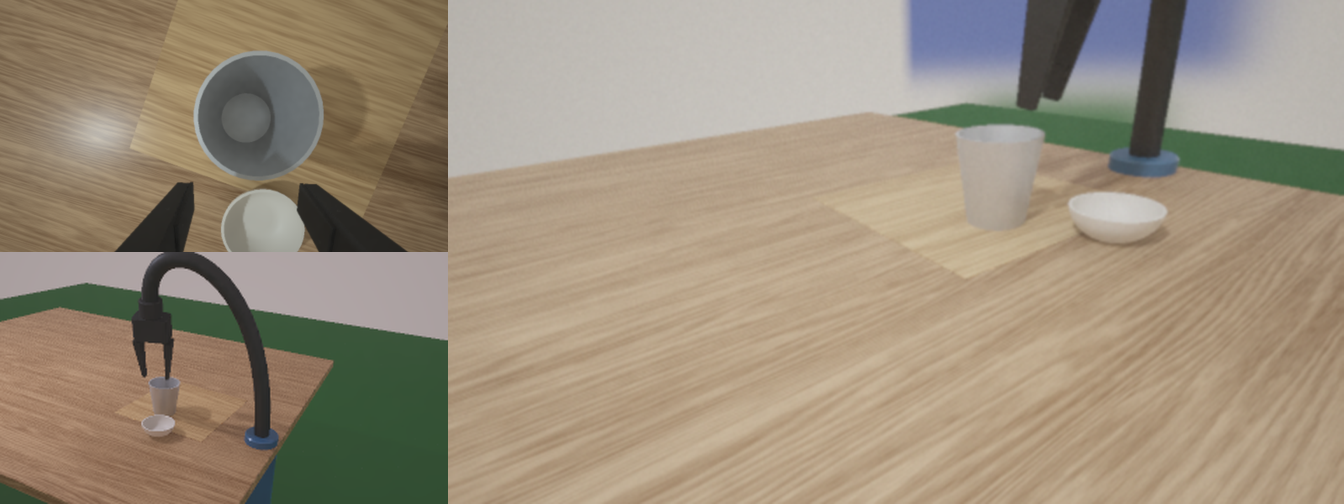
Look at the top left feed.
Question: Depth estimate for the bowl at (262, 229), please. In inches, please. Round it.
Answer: 9 inches

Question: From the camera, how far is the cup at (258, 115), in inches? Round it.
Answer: 9 inches

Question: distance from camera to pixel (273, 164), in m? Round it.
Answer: 0.15 meters

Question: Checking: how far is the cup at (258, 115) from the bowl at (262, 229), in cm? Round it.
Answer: 14 centimeters

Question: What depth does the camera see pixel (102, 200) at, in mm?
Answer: 239 millimeters

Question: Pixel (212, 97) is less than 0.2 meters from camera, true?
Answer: Yes

